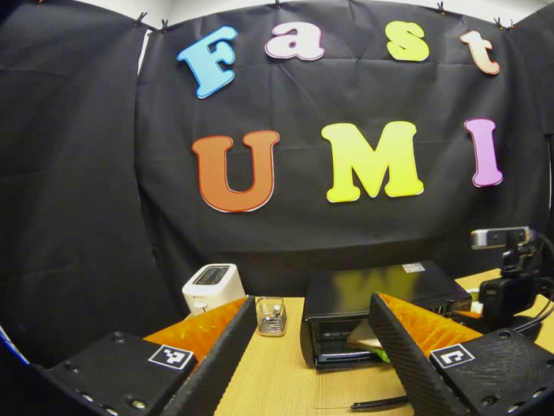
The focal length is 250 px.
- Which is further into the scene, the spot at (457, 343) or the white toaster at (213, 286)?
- the white toaster at (213, 286)
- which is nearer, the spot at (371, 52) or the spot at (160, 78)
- the spot at (371, 52)
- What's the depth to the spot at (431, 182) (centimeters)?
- 65.7 cm
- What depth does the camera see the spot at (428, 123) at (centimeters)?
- 64.0 cm
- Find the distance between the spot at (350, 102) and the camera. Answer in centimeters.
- 68.0 cm
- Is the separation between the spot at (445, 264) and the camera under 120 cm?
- yes
